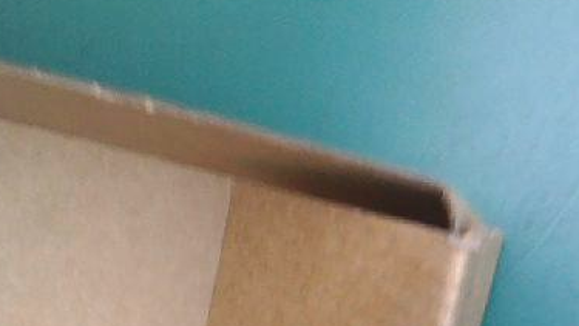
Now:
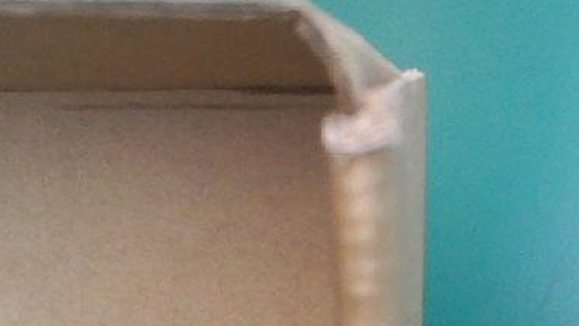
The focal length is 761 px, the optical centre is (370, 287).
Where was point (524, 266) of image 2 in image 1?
[278, 95]
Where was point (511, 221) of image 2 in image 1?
[259, 30]
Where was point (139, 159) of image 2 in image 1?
out of view
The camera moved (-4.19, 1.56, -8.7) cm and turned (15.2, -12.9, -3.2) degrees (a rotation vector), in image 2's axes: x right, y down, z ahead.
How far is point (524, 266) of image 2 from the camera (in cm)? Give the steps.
Same point in image 1: (278, 95)
Lens distortion: small
Corrected for the turn = (278, 95) rotated by (-15.2, 12.9, 3.2) degrees = (456, 302)
Disparity in x = 456 − 524 = -68 px
Pixels from centre = 456 − 370 = 86 px
Depth = (focal length × move right − pixels from centre × move ahead) / disparity = (761 × (-4.19) − 86 × (-8.7)) / (-68) = (-3188.59 − (-748.2)) / (-68) = -2440.39 / (-68) = 35.9 cm
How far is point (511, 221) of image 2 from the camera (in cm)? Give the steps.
Same point in image 1: (259, 30)
Lens distortion: small
Corrected for the turn = (259, 30) rotated by (-15.2, 12.9, 3.2) degrees = (442, 242)
Disparity in x = 442 − 511 = -69 px
Pixels from centre = 442 − 370 = 72 px
Depth = (focal length × move right − pixels from centre × move ahead) / disparity = (761 × (-4.19) − 72 × (-8.7)) / (-69) = (-3188.59 − (-626.4)) / (-69) = -2562.19 / (-69) = 37.1 cm
